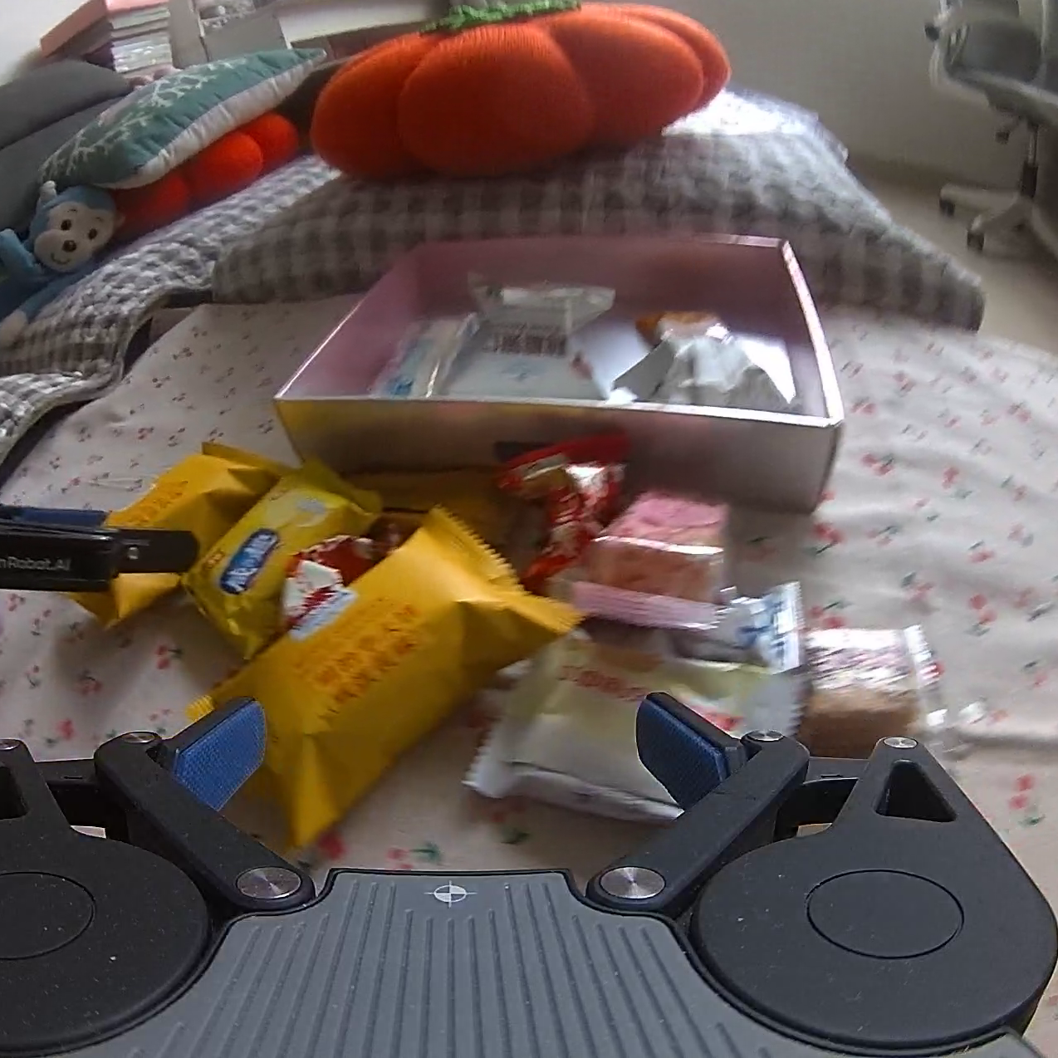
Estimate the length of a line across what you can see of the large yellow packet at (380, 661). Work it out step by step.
Real span ≈ 4.6 cm
Edge pixels: (340, 611), (434, 726)
Apparent span = √((434 - 340)² + (726 - 611)²) = 149 px
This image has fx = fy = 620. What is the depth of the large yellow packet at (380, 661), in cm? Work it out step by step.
Distance from the camera = focal length · real span / apparent span = 620 · 4.6 / 149 = 19.1 cm
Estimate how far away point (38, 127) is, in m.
0.708
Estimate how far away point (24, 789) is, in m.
0.066
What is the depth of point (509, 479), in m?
0.235
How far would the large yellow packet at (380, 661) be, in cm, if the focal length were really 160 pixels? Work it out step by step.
Distance from the camera = focal length · real span / apparent span = 160 · 4.6 / 149 = 4.9 cm
